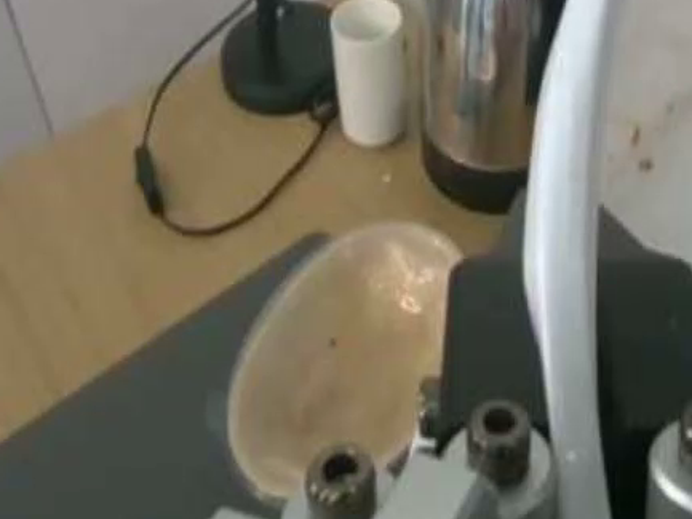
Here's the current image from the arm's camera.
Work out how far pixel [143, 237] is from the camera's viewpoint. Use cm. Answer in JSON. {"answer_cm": 76.4}
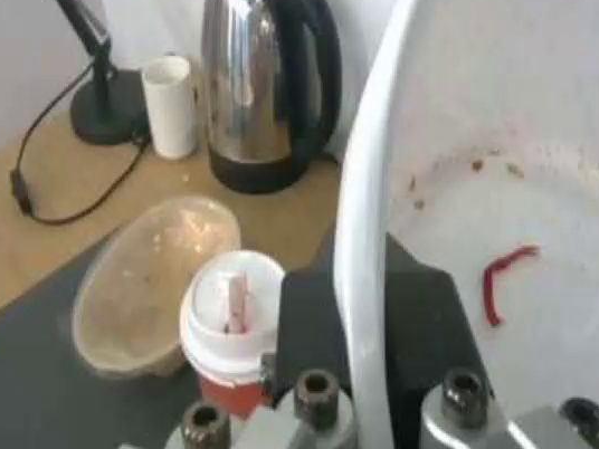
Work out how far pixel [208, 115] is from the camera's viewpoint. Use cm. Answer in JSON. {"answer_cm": 76.5}
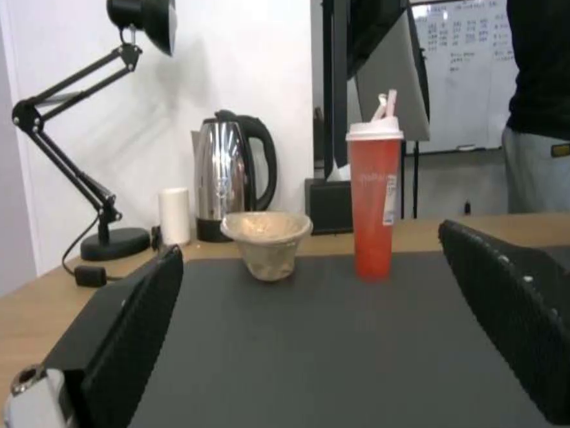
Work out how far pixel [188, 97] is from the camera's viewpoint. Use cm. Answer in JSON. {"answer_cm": 86.3}
